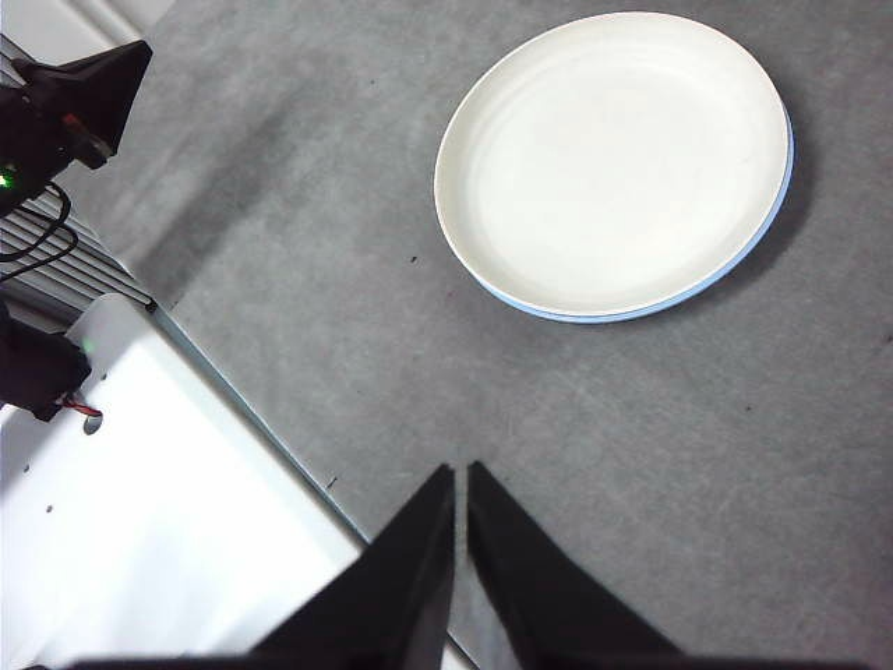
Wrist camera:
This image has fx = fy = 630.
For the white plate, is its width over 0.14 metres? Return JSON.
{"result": true}

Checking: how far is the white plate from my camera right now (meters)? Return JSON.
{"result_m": 0.393}

